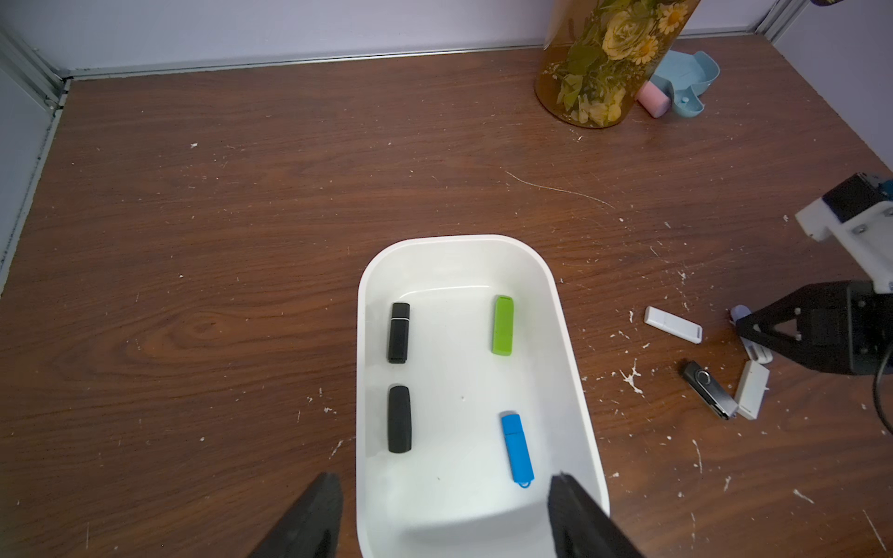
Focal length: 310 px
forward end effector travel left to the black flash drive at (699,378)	18 cm
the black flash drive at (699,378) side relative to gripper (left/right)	right
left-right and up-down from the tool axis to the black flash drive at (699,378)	right 25 cm, down 12 cm
